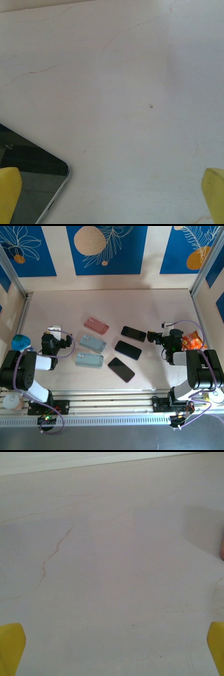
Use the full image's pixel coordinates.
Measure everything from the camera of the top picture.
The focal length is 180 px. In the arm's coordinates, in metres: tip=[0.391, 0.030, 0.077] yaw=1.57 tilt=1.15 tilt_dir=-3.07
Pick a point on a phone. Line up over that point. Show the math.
Phone: pixel (12, 153)
Spot straight below the gripper: (124, 204)
Gap right in the image ≈ -0.109 m
Gap up in the image ≈ 0.048 m
Image right, in the arm's axes = (cos(yaw), sin(yaw)) = (cos(1.57), sin(1.57)) = (0.001, 1.000)
Image up, in the arm's axes = (-sin(yaw), cos(yaw)) = (-1.000, 0.001)
Move = gap right × image right + gap up × image up = -0.109 × (0.001, 1.000) + 0.048 × (-1.000, 0.001) = (-0.048, -0.109) m
Target = tip + move = (0.391, 0.030) + (-0.048, -0.109) = (0.343, -0.079) m
Length of the move = √((-0.048)² + (-0.109)²) = 0.119 m
Already lined up (within 0.02 m)? 0.119 ≥ 0.02, so no
